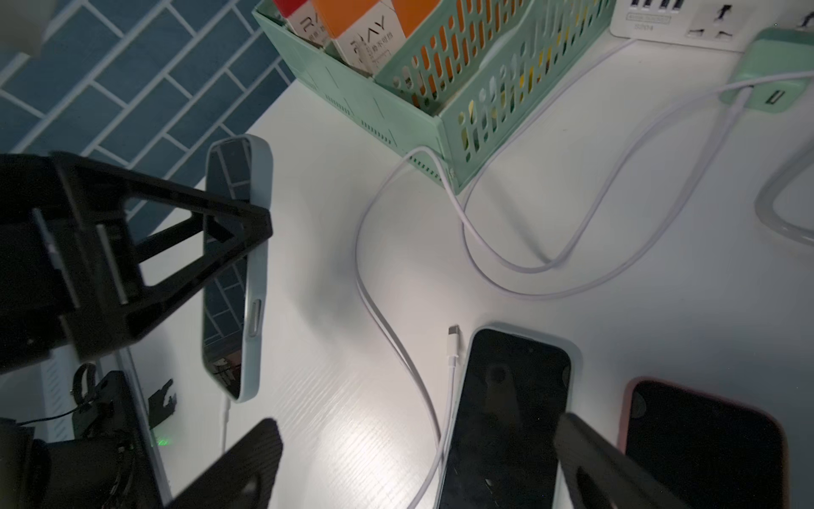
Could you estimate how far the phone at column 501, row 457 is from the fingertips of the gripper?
5.7 in
